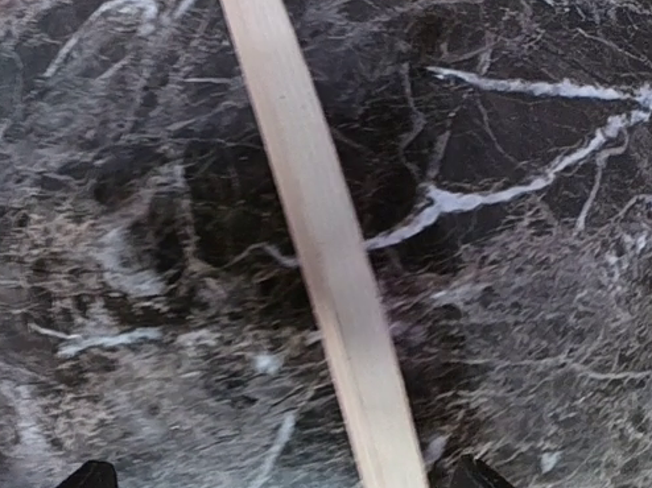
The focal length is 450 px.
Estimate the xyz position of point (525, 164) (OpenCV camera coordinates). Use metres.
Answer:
(0.069, -0.028, 0.145)

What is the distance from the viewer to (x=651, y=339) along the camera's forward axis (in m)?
0.140

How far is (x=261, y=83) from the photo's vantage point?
0.150m

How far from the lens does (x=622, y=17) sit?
0.474 feet

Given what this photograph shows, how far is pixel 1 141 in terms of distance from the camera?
6.24 inches

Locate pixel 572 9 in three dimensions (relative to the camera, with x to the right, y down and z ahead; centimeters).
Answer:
(9.9, -9.2, 14.6)

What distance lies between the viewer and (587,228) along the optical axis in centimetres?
14.3

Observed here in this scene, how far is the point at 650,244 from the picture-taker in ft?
0.463

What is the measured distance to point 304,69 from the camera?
0.148 meters

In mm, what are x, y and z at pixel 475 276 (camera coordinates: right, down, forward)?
(50, 10, 145)

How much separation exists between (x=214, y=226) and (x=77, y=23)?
0.113 metres

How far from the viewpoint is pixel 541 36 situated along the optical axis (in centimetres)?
14.6

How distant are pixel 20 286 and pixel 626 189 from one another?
0.240 m

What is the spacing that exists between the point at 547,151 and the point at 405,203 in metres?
0.056

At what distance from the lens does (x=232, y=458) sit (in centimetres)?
14.8

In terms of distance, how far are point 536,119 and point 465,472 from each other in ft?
0.391

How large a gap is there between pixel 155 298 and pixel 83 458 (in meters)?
0.078

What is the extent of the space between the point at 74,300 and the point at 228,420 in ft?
0.246
